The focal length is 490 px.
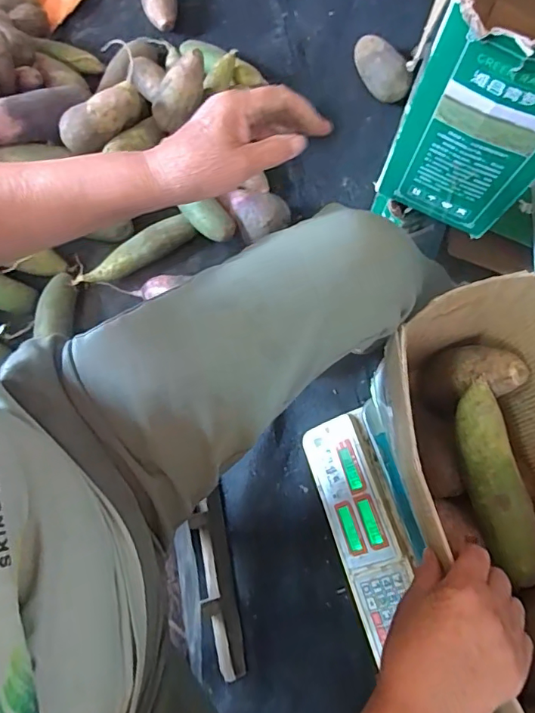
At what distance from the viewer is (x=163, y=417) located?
0.382m

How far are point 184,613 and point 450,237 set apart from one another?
0.648 metres

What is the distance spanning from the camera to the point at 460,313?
1.533 feet

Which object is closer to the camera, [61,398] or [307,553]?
[61,398]

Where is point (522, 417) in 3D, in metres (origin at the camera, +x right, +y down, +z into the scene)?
(0.307, 0.070, 0.571)

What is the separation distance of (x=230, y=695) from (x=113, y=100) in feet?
2.851

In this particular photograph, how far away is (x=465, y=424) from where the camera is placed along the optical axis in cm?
50.9

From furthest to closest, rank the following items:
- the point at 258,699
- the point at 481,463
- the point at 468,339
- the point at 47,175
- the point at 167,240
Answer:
the point at 167,240 > the point at 258,699 > the point at 468,339 > the point at 481,463 > the point at 47,175

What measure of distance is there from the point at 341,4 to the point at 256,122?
86.4 centimetres

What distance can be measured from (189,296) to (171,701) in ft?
0.972

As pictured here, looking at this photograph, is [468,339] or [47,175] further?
[468,339]

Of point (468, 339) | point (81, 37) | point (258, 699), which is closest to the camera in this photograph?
point (468, 339)

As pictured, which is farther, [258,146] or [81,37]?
[81,37]

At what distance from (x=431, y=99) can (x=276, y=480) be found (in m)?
0.537

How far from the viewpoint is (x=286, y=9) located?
3.180ft

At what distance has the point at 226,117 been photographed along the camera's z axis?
32.1 centimetres

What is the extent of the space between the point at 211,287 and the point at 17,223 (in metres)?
0.139

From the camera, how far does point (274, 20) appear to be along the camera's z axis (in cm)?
97.0

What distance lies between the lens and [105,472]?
1.265 ft

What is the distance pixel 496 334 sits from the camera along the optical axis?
533 mm

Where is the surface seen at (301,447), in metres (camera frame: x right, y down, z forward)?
(0.055, 0.130, 0.749)

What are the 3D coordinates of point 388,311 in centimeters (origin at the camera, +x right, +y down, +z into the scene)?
(9.7, -3.8, 37.8)

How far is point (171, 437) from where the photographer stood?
38.6cm
